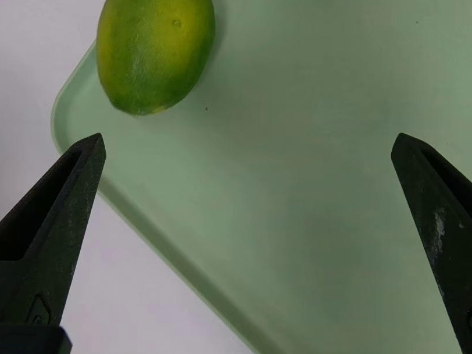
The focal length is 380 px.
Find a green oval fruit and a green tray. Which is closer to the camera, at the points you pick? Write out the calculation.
Green oval fruit: at (156, 22), depth ≈ 18.5 cm
Green tray: at (381, 44), depth ≈ 20.8 cm
Depths: 18.5 < 20.8
Closer to the camera: green oval fruit
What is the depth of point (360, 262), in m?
0.205
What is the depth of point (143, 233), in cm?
24.3
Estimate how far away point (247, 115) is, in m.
0.230
